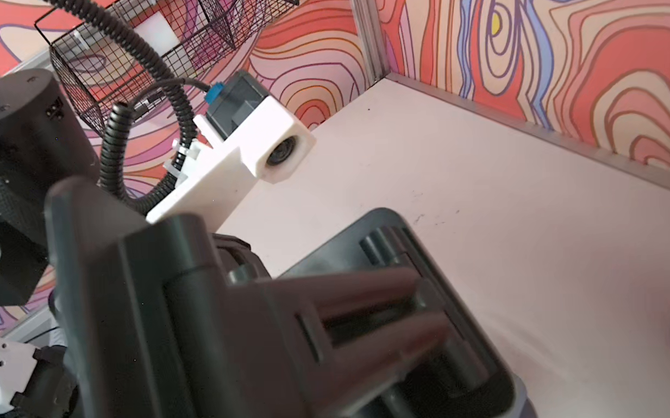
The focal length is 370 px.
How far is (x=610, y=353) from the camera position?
17.19 inches

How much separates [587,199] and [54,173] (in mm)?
585

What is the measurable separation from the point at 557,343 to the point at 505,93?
1.235ft

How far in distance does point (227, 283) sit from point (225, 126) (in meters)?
0.130

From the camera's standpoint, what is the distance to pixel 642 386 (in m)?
0.416

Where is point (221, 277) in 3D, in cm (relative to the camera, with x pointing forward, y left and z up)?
(6.4, 2.1, -1.2)

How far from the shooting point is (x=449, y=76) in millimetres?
739

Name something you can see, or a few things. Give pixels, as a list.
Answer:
- stand (393, 321)

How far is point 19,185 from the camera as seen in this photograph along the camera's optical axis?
0.506ft

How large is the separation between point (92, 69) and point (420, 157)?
1.857 feet

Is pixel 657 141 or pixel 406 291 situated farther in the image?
pixel 657 141

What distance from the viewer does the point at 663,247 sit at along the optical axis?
487 millimetres

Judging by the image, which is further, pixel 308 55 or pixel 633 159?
pixel 308 55

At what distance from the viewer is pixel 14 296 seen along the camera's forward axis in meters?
0.201

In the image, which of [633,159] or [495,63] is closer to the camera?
[633,159]

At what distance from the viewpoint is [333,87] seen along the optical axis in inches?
32.92

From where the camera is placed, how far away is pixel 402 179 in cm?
63.7

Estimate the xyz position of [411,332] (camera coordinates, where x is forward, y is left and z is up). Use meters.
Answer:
(0.114, -0.019, -0.031)
